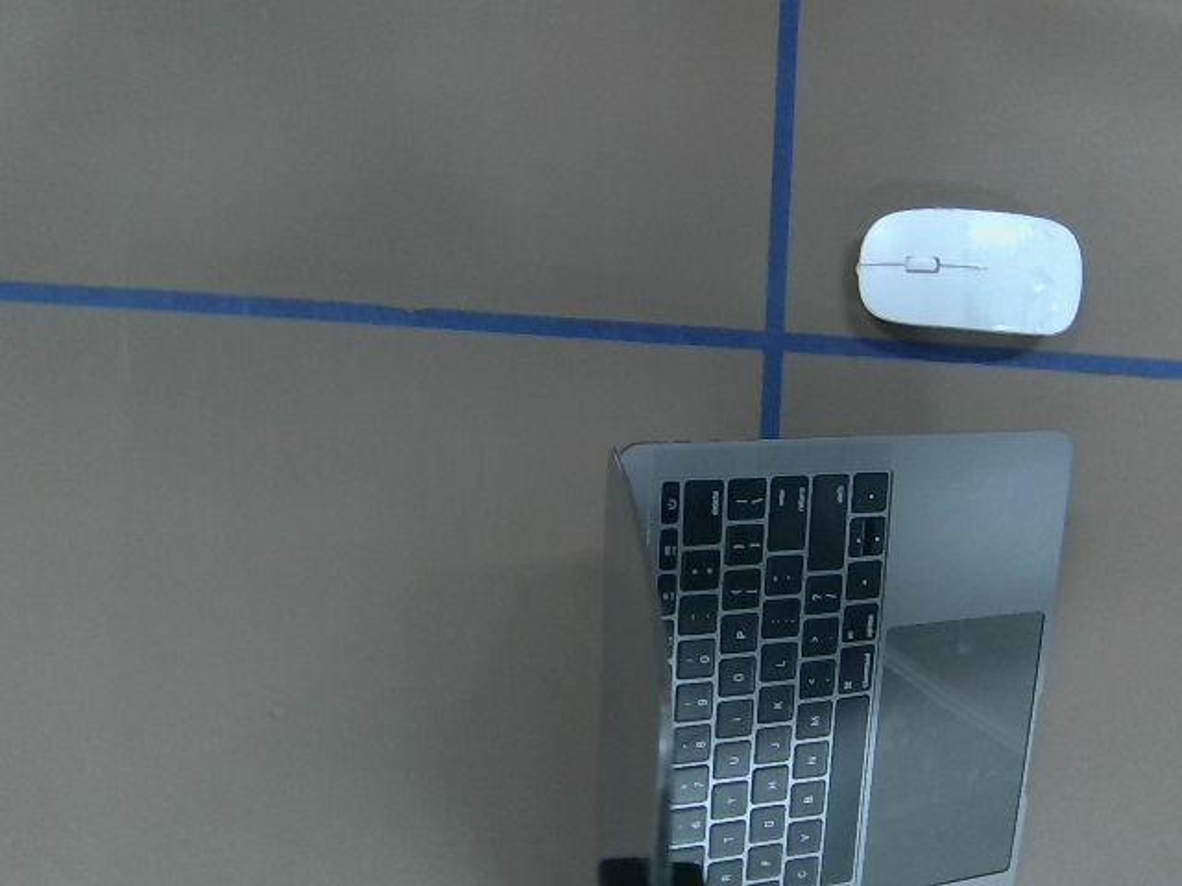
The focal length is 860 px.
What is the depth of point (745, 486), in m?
0.327
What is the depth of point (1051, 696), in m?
0.437
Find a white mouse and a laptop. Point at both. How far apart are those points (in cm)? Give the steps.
White mouse: at (953, 268), depth: about 41.4 cm
Laptop: at (832, 608), depth: about 34.5 cm
Offset in the image plane: about 17.0 cm
Depth offset = 41.4 - 34.5 = 6.9 cm
Total distance = sqrt(offset in the image plane^2 + depth offset^2) = sqrt(17.0^2 + 6.9^2) = 18.3 cm
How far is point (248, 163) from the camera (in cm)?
41.3
